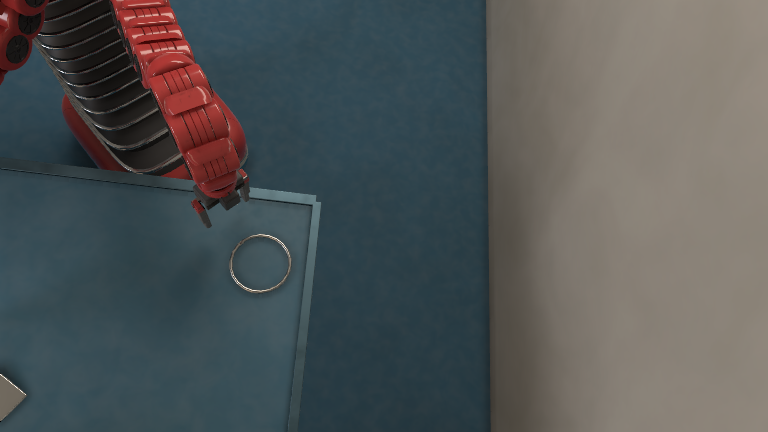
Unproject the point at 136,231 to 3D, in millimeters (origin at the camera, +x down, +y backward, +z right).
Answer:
(31, -1079, -502)

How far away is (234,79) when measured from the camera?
2104 mm

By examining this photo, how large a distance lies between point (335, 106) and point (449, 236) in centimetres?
69.3

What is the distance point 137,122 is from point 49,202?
0.607m

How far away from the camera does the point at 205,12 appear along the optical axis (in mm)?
2180

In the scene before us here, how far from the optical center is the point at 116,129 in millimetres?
1578

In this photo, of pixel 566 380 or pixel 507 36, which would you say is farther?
pixel 507 36

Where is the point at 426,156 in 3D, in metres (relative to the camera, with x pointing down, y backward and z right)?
(-0.240, -2.149, 0.171)

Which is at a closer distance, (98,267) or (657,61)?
(98,267)

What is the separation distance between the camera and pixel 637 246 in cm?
116.4

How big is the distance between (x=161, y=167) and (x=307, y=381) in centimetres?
84.1

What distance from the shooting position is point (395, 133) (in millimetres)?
2157

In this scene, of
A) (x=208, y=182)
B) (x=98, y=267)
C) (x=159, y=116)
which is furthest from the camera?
(x=159, y=116)

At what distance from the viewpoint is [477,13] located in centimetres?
244.2

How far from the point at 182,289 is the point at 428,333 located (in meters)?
1.058

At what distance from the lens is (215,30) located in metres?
2.161

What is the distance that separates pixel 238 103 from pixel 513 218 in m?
1.132

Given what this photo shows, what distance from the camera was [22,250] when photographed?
40.49 inches

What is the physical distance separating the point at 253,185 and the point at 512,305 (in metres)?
1.021

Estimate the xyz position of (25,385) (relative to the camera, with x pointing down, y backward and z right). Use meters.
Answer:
(0.304, -0.955, -0.643)

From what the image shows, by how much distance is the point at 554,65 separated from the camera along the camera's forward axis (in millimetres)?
1678

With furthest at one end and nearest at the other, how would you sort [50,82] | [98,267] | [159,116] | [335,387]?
[50,82] > [335,387] > [159,116] > [98,267]

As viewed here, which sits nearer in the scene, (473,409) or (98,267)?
(98,267)
